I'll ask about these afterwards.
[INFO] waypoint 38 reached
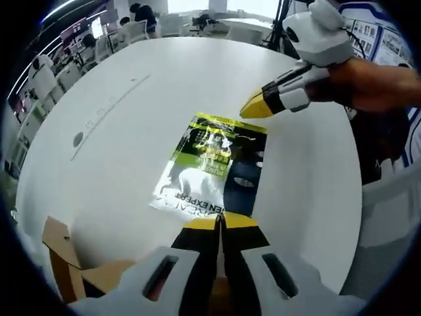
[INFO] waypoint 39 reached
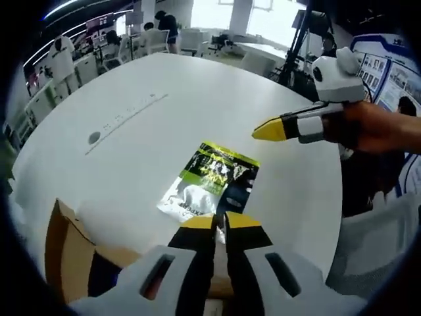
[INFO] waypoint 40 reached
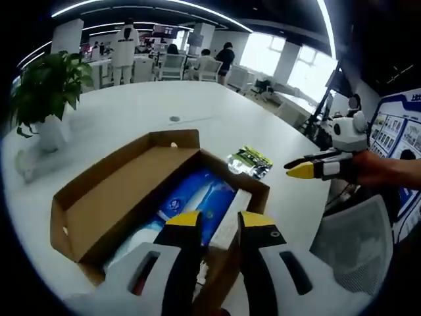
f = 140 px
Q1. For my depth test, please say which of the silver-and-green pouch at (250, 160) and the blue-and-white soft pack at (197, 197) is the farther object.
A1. the silver-and-green pouch

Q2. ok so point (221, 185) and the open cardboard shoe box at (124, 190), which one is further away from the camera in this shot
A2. point (221, 185)

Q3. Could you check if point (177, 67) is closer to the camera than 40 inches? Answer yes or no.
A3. no

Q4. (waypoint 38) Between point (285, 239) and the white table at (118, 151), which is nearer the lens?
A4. point (285, 239)

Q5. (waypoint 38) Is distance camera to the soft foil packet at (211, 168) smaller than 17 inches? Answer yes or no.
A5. yes

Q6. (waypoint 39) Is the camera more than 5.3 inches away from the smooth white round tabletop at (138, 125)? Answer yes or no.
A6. yes

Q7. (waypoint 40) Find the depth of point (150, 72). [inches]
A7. approx. 95.4 inches

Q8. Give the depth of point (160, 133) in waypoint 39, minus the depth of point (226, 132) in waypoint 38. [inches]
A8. 2.8 inches

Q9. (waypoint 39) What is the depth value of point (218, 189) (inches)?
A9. approx. 8.6 inches

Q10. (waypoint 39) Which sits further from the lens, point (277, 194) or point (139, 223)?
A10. point (277, 194)

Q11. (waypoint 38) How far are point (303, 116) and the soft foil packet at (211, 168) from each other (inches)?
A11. approx. 8.5 inches

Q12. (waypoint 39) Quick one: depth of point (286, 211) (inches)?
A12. approx. 8.1 inches

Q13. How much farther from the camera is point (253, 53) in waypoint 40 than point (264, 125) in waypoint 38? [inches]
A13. 162.9 inches

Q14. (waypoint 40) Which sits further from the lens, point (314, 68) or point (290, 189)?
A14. point (314, 68)

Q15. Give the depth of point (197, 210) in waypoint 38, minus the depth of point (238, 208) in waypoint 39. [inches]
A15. -2.2 inches

